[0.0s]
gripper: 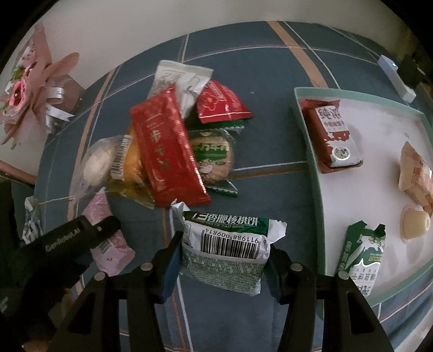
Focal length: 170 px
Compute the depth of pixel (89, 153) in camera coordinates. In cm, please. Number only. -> 17.1
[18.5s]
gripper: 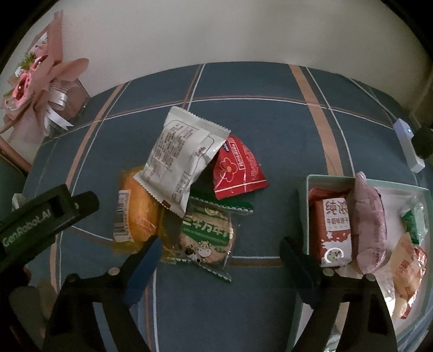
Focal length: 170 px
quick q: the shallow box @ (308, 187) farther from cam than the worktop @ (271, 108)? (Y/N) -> N
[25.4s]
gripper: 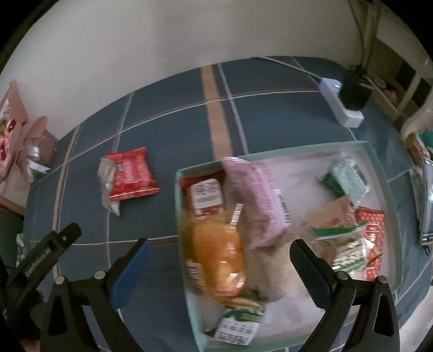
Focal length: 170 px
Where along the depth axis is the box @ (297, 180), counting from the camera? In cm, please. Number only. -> 19.6
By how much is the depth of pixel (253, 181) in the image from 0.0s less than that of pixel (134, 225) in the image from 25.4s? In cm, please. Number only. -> 6.2
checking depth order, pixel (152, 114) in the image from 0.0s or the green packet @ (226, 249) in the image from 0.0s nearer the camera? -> green packet @ (226, 249) in the image from 0.0s
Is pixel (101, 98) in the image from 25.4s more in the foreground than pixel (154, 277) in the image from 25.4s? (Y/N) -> N
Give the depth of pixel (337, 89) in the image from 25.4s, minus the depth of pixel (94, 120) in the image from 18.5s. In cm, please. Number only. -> -7.8
